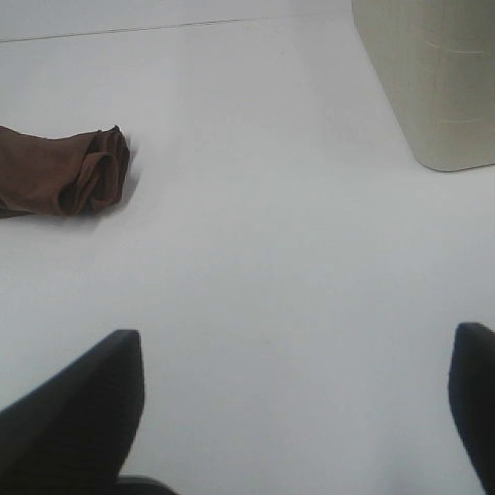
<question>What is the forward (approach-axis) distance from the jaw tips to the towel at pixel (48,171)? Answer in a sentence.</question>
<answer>The towel at pixel (48,171) lies ahead of the gripper tips, along the gripper axis, by 36.9 cm.</answer>
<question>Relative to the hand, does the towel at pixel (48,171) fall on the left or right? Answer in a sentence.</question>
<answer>Measured against the claw, the towel at pixel (48,171) lies left.</answer>
